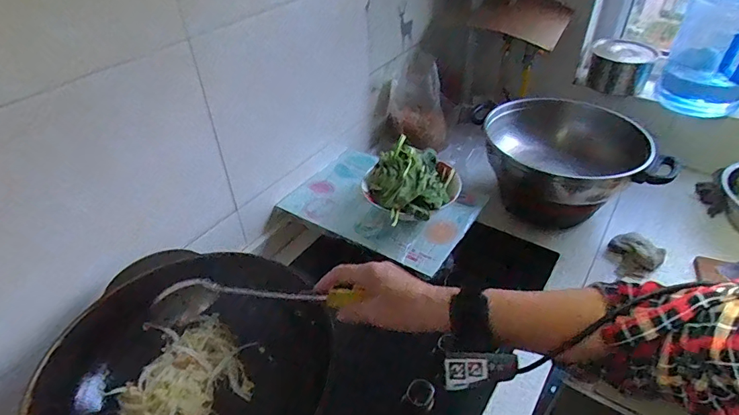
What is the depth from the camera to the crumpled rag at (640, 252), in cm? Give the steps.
Edge pixels: (607, 250), (666, 250)
Physical size across the line of sight: about 11.3 cm
Size in the image = 666 - 607 = 59 px
Focal length: about 440 px
Depth = focal length * physical size / size in the image = 440 * 11.3 / 59 = 84.3 cm
